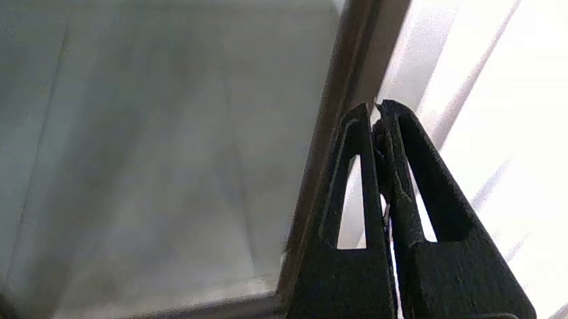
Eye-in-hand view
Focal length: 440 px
How much distance separates the camera from point (216, 96)?
1: 0.8 m
2: 1.2 m
3: 1.7 m
3: 1.7 m
depth from camera for point (151, 79)
1: 0.2 m
2: 0.9 m
3: 0.5 m
4: 1.7 m
4: 1.7 m
Distance between point (216, 96) and point (166, 126) please
1: 0.2 m
2: 0.1 m
1: 0.2 m
Find which of point (389, 3) and point (329, 23) lies farther from the camera.
1: point (329, 23)
2: point (389, 3)
1: point (329, 23)
